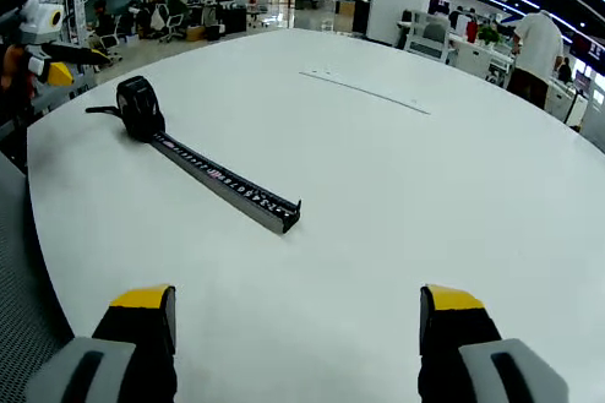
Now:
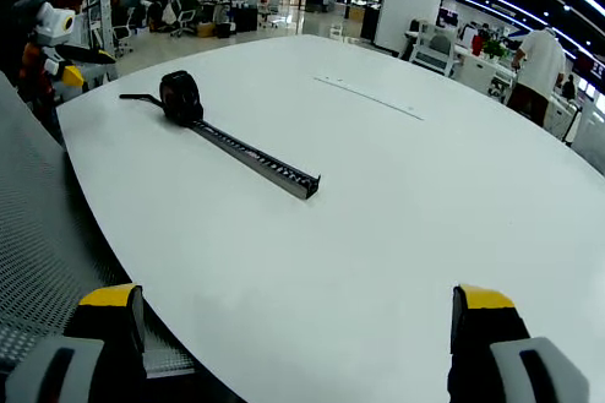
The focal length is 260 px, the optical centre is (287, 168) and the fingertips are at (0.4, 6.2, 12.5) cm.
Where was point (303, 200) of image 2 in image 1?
[280, 235]
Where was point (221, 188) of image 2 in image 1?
[177, 221]
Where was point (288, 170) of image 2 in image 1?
[259, 194]
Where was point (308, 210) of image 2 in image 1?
[285, 246]
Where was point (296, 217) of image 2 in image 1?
[271, 256]
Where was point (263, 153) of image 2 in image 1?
[229, 172]
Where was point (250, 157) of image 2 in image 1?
[214, 178]
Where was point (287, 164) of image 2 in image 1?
[258, 186]
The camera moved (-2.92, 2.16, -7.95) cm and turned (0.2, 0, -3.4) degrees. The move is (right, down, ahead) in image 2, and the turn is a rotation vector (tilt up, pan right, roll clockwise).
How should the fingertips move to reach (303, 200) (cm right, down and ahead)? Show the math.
Match in image 1: (280, 235)
Lens distortion: small
Corrected for the turn = (280, 235) rotated by (-0.2, 0, 3.4) degrees = (276, 235)
Parallax in y = 235 - 200 = 35 px
Pixels from centre = 235 - 168 = 67 px
Depth = (focal length · move down - pixels from centre · move ahead) / parallax = (260 · 2.16 - 67 · (-7.95)) / 35 = (561.6 - (-532.65)) / 35 = 1094.25 / 35 = 31.3 cm
Right of the camera = (x - centre x) · depth / focal length = (303 - 287) · 31.3 / 260 = 1.9 cm
Down from the camera = (y - centre y) · depth / focal length = (200 - 168) · 31.3 / 260 = 3.9 cm
From the fingertips = (right, down, depth) - fingertips = (1.9, 3.9, 31.3) - (0.4, 6.2, 12.5) = (1.5, -2.3, 18.8) cm
Is that point where the fingertips would close? no
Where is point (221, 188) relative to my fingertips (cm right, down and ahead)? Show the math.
Match in image 1: (177, 221)
Lens distortion: too large to triangulate
Depth ≈ 31.3 cm
Right of the camera ≈ -8.2 cm
Down from the camera ≈ 2.4 cm
From the fingertips = (right, down, depth) - fingertips = (-8.2, 2.4, 31.3) - (0.4, 6.2, 12.5) = (-8.6, -3.8, 18.8) cm
Is that point where the fingertips would close? no
